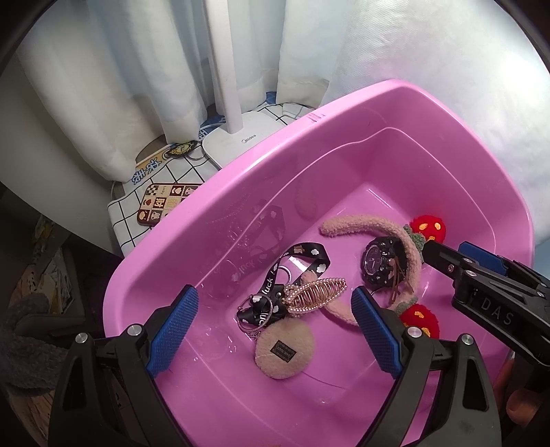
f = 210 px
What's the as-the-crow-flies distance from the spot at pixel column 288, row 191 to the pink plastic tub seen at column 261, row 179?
About 0.041 meters
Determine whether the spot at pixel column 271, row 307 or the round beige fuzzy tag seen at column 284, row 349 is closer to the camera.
The round beige fuzzy tag seen at column 284, row 349
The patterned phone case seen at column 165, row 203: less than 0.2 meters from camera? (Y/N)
N
